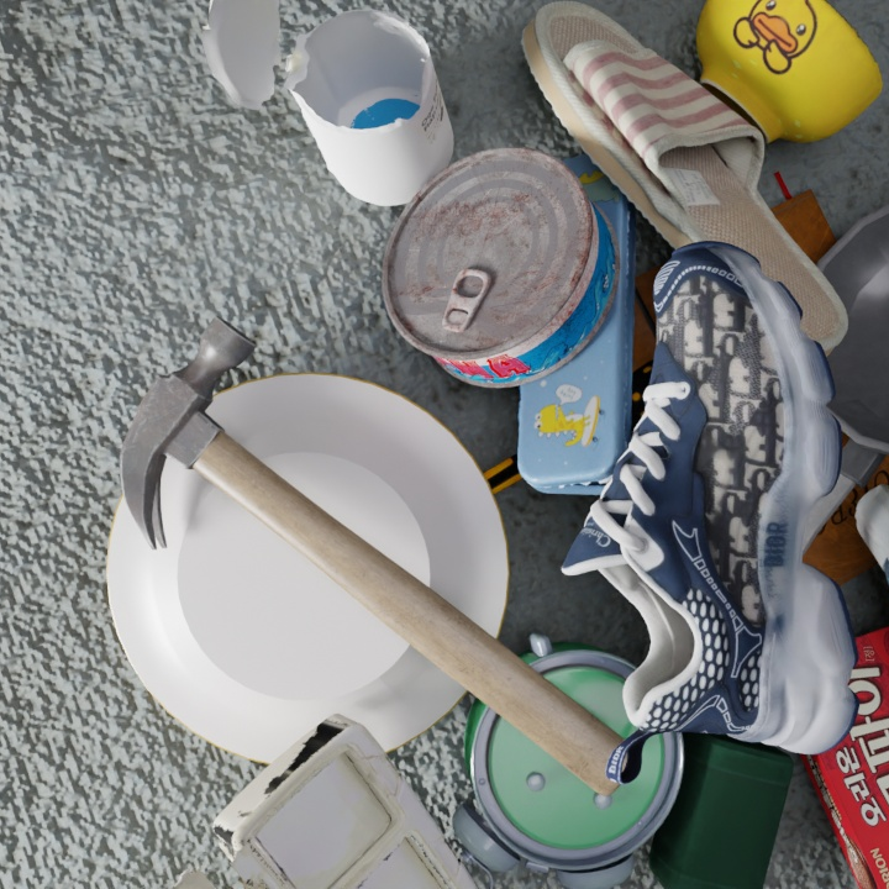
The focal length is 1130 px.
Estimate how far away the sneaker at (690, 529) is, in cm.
57.4
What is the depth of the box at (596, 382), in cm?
64.9
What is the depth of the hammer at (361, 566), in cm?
61.5
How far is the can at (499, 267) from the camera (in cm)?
64.1
